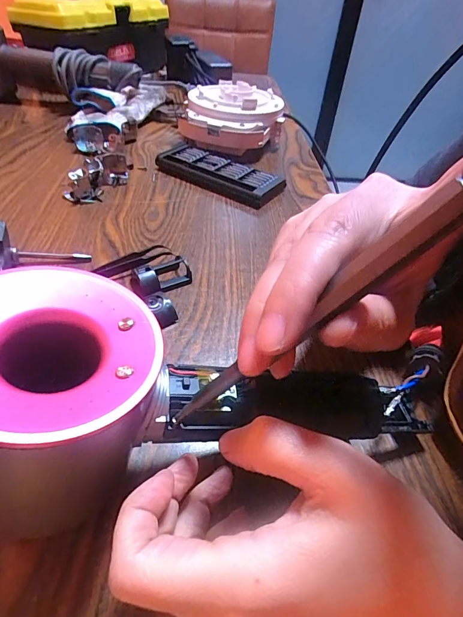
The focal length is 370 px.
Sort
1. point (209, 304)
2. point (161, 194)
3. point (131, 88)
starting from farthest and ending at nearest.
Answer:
point (131, 88), point (161, 194), point (209, 304)

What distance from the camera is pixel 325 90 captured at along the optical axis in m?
1.859

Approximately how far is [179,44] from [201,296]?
25.85 inches

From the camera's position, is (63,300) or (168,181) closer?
(63,300)

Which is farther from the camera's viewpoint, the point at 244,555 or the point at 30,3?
the point at 30,3

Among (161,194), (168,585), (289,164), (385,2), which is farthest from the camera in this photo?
(385,2)

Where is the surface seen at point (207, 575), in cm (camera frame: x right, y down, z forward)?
(-0.7, 7.6, 10.4)

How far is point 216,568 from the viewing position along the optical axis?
105 millimetres

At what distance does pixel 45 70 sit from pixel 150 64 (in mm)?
311

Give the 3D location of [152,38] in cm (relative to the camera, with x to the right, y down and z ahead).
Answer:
(-16.8, -57.1, 77.5)

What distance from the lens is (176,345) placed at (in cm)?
26.5

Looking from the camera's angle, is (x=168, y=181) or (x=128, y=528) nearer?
(x=128, y=528)

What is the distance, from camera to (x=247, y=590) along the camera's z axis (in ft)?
0.329

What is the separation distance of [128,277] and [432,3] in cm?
208.0

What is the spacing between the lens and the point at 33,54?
0.558 metres

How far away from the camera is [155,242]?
360 mm

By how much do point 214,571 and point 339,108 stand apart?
7.676 ft

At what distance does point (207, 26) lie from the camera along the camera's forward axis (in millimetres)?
1190

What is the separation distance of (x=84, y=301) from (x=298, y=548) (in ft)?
0.383

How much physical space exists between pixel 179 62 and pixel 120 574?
86.6 centimetres

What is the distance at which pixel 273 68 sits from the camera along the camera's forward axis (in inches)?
65.42

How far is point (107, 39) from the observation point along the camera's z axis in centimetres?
69.5

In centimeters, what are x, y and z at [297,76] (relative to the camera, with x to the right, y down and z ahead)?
(31.1, -110.1, 173.6)
